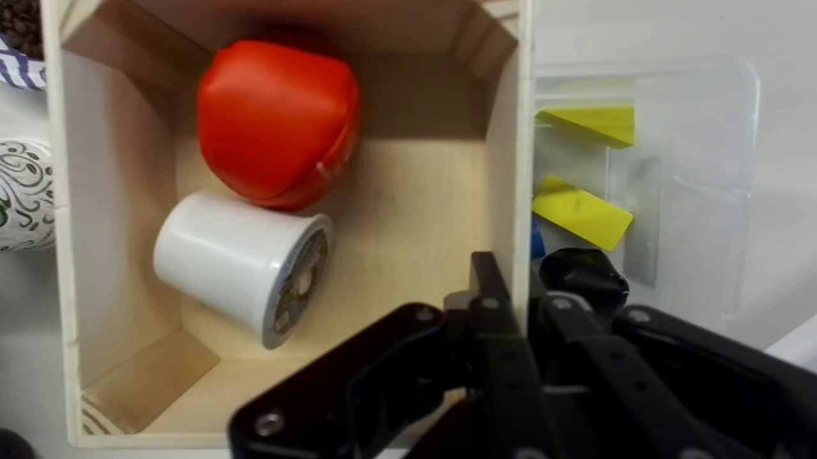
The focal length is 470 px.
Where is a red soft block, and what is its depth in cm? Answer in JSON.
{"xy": [274, 122], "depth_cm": 14.3}
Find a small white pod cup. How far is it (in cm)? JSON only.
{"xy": [223, 252], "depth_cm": 15.2}
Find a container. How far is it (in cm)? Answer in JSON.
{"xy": [743, 166], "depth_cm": 33.6}
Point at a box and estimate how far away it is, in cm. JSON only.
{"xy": [415, 198], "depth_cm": 19.2}
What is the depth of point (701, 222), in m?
0.346
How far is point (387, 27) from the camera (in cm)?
16.0
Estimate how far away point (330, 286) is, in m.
0.198
